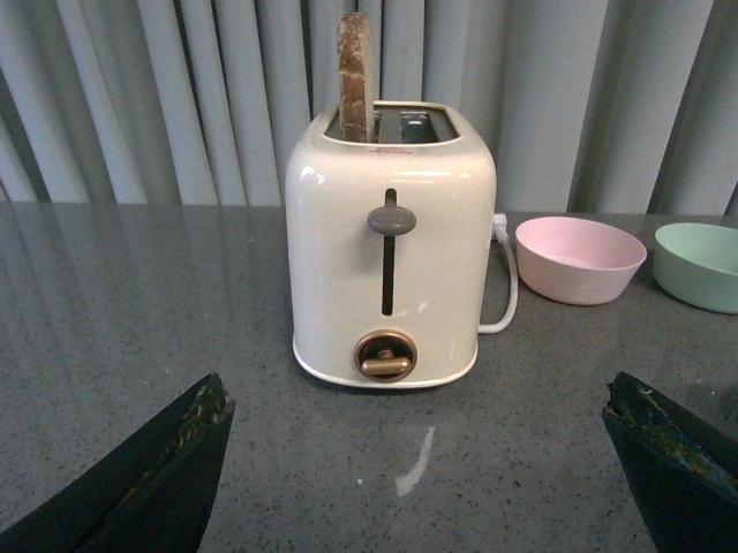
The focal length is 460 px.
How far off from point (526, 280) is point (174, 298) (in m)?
0.321

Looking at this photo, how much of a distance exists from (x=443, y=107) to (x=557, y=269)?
16.8 centimetres

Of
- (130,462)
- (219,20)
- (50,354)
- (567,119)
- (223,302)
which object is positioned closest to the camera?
(130,462)

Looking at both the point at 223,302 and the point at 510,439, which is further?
the point at 223,302

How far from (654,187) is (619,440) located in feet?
2.118

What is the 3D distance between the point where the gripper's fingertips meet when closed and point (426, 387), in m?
0.220

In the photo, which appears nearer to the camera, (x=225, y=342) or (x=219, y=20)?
(x=225, y=342)

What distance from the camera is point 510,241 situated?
535 mm

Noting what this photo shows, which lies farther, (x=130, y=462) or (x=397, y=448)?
(x=397, y=448)

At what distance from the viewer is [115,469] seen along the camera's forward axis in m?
0.069

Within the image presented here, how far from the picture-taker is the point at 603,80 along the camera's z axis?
558 mm

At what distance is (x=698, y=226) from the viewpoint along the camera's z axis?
46.8 cm

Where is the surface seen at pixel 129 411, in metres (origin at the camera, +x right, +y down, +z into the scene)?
(-0.152, 0.082, 0.290)

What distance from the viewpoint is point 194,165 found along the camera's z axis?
0.591 m

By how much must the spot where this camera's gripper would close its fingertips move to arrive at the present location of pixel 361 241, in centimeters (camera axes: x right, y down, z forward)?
(-1.3, -4.3, 14.1)

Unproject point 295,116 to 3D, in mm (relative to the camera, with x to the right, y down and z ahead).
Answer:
(-89, -203, 561)

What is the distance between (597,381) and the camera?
12.78 inches

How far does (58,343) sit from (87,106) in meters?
0.369

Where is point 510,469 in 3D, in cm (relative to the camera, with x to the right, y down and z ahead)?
(8.0, 10.5, 25.9)

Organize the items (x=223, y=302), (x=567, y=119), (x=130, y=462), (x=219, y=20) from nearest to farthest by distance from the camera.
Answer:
(x=130, y=462) < (x=223, y=302) < (x=219, y=20) < (x=567, y=119)

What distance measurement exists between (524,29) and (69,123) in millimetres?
571

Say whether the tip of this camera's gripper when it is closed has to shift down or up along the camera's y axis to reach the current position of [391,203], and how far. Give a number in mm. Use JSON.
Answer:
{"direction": "up", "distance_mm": 61}

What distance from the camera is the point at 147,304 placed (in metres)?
0.399

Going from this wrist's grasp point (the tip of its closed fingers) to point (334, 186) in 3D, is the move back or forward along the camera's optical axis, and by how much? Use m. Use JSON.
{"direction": "forward", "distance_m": 0.134}

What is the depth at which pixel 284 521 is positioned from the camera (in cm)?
22.8

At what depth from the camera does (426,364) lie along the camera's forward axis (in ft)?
0.930

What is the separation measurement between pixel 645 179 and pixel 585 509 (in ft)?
1.649
